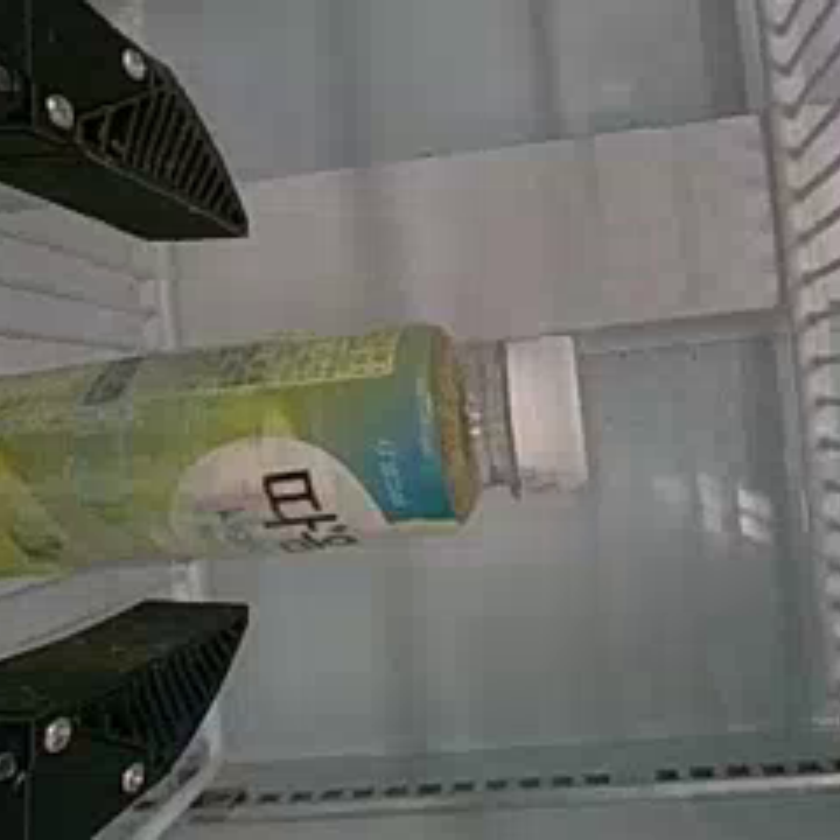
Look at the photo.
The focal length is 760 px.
Is the white cap small enough across to fit a 3 centimetres opening? True or false?
True

How long is the white cap in reality? (in cm) No need to be exact.
Around 4 centimetres

I'd like the distance from the camera to the white cap. (in cm) No need to be exact.
Around 18 centimetres

